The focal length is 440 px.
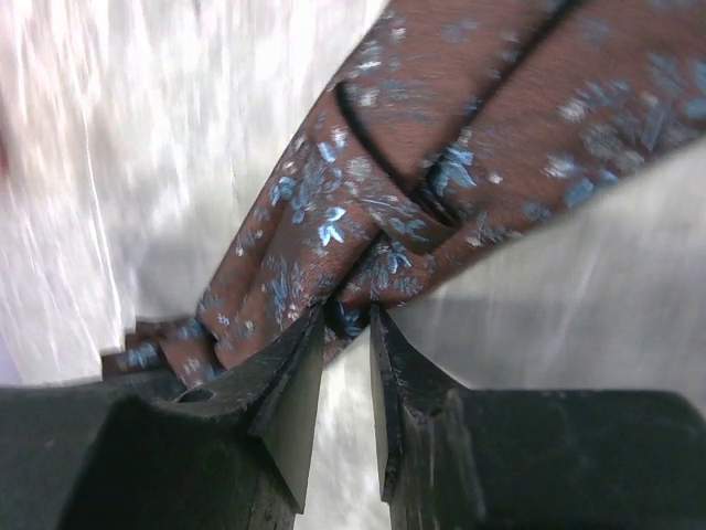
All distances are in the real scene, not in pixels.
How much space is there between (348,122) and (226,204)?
8.9 cm

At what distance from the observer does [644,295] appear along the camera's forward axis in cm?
10.1

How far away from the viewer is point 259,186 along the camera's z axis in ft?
0.542

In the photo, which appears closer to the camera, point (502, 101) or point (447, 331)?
point (502, 101)

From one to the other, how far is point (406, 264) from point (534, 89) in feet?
0.185

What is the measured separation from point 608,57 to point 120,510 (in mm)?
104

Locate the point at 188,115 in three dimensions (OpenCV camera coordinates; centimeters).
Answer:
(-7.1, -6.1, 17.7)

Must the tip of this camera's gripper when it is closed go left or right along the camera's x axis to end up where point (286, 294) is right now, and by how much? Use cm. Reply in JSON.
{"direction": "left", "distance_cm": 2.0}

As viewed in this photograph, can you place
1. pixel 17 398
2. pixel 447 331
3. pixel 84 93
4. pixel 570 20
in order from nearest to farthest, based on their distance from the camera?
1. pixel 17 398
2. pixel 570 20
3. pixel 447 331
4. pixel 84 93

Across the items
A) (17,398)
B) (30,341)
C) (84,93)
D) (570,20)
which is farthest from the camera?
(30,341)

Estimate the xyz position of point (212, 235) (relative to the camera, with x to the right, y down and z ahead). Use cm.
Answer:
(-6.7, -1.2, 19.4)

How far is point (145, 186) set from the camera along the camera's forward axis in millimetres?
214

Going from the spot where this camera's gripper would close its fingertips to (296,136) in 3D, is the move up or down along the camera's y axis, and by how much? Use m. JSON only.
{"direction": "up", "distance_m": 0.057}

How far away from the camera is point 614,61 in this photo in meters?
0.084

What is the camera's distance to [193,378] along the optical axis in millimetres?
200

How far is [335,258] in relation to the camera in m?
0.129

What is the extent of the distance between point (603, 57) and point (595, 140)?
0.016 meters

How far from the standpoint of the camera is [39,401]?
33 millimetres

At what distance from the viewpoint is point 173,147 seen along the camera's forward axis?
0.190 metres

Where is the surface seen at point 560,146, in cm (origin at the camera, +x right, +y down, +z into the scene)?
(4.2, -2.5, 9.1)

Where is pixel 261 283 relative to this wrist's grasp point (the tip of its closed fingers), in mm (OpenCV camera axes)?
(-32, -11, 14)

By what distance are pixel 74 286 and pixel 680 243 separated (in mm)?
359

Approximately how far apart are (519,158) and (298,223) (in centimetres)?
7.0

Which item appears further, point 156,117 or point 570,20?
point 156,117

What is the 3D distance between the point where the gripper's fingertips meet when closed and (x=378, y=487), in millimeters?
82

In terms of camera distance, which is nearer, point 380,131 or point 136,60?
point 380,131

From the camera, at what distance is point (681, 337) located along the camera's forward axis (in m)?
0.099
